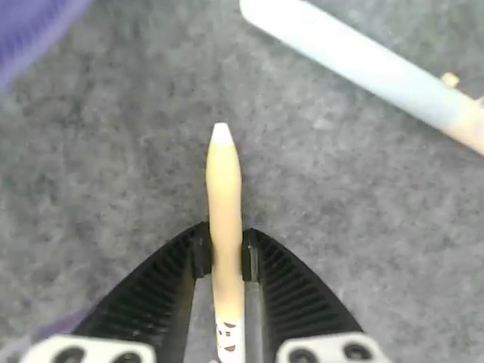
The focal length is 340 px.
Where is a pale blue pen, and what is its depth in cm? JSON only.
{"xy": [364, 60], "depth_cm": 10.2}
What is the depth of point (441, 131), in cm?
11.5
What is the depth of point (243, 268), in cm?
11.5
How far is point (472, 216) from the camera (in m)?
0.125
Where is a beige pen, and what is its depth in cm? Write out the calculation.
Pixel: (224, 181)
Edge pixels: (212, 243), (242, 242)
Size in the image = √((242 - 212)² + (243 - 242)²) = 30 px
True size ≈ 1.0 cm
Depth = focal length · true size / size in the image = 340 · 1.0 / 30 = 11.3 cm
